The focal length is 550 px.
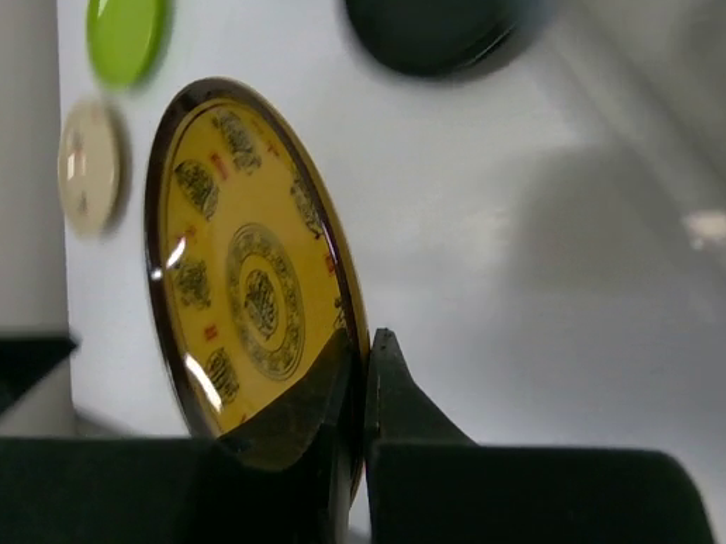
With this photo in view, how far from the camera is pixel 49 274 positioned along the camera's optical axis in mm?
757

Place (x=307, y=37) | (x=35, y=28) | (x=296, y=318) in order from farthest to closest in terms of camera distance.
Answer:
(x=35, y=28) → (x=307, y=37) → (x=296, y=318)

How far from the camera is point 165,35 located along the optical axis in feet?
1.736

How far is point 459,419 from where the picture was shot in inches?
12.55

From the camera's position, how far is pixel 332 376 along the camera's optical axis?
107 millimetres

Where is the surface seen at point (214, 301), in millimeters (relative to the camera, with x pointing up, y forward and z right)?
(-12, 223, -59)

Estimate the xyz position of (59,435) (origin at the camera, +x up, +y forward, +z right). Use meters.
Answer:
(-0.221, 0.757, -0.409)

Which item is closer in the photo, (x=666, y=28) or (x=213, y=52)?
(x=666, y=28)

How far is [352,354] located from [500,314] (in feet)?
0.632

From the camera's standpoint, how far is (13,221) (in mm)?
728

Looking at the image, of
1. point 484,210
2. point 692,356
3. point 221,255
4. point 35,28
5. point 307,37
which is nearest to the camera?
point 221,255

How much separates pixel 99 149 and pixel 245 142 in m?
0.514

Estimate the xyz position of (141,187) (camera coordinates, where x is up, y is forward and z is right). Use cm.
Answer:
(8.6, 56.8, -22.4)

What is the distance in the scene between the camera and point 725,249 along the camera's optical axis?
22.5cm

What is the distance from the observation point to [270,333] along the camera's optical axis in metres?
0.195

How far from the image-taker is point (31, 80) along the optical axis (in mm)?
746

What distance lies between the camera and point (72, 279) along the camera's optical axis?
0.697 metres

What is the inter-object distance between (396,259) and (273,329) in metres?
0.165

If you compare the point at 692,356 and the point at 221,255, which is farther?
the point at 692,356

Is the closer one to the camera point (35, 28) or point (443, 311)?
point (443, 311)

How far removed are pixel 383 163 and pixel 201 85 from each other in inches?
7.14

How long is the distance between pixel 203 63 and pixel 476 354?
1.162 ft

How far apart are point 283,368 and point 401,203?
0.585 feet
